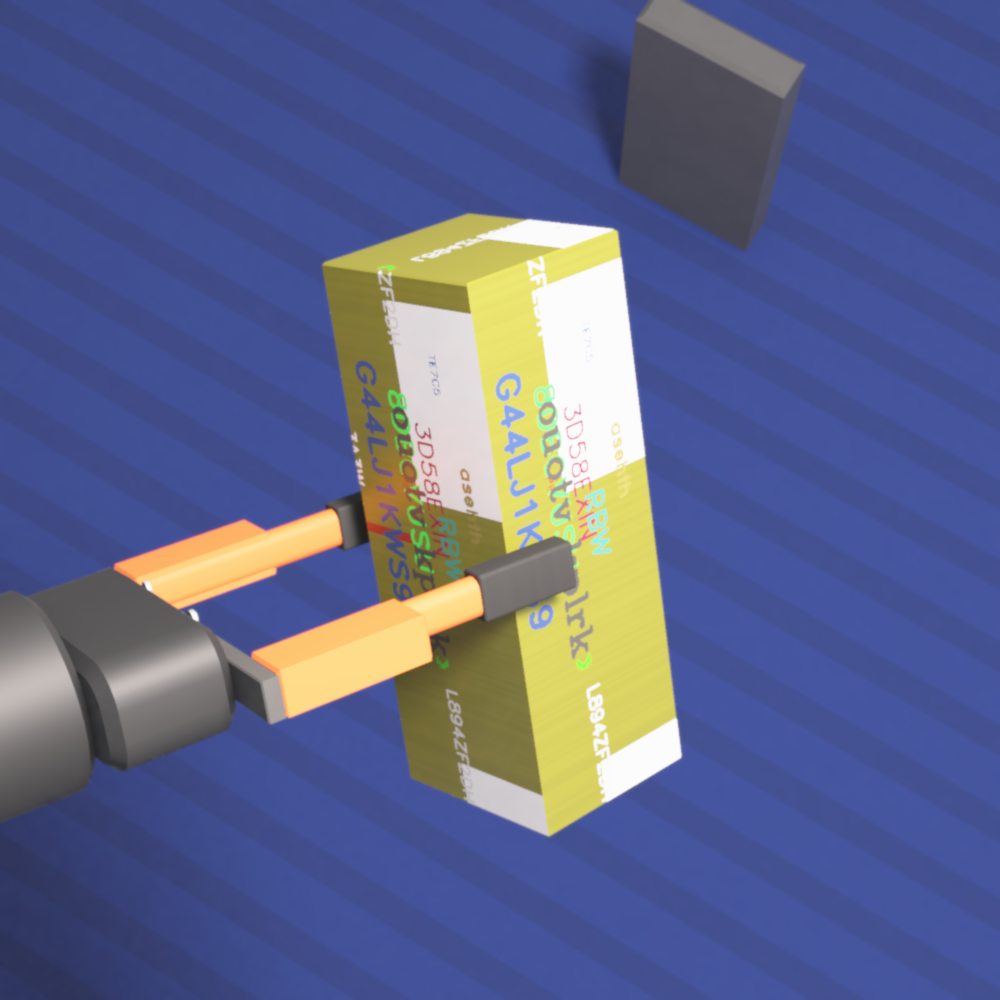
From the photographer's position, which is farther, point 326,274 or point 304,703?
point 326,274

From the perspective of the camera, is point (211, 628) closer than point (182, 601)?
No

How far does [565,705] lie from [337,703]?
95.5 cm

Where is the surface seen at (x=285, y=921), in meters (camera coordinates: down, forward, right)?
(0.320, 1.567, -0.163)

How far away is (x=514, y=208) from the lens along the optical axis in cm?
175.0

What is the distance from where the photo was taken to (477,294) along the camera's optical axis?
623mm

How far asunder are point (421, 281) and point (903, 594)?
42.30 inches

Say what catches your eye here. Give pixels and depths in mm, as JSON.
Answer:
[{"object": "box", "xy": [497, 469], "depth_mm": 641}]

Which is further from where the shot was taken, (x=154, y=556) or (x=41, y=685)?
(x=154, y=556)

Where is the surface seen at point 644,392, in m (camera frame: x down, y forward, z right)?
(-0.088, 1.698, 0.119)

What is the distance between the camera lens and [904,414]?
1.690 m

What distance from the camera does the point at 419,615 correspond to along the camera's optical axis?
2.013 feet

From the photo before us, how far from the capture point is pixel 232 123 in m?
1.778

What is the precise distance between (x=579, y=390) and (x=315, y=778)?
0.989m

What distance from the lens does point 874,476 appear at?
5.490 feet

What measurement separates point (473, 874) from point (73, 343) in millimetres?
551

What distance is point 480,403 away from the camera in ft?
2.079

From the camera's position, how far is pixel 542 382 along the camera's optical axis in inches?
25.49
